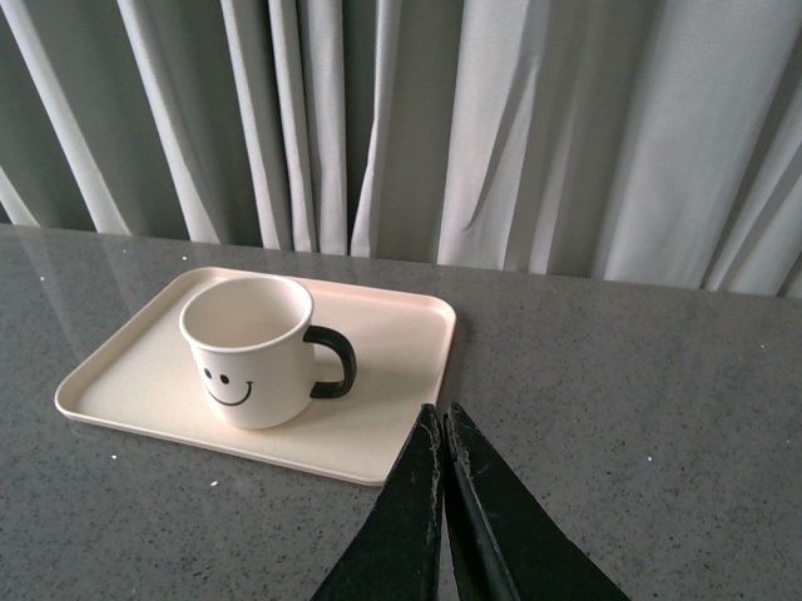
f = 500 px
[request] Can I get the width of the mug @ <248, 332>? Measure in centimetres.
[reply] 8.6 centimetres.
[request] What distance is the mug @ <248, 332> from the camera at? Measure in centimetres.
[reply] 41.4 centimetres.
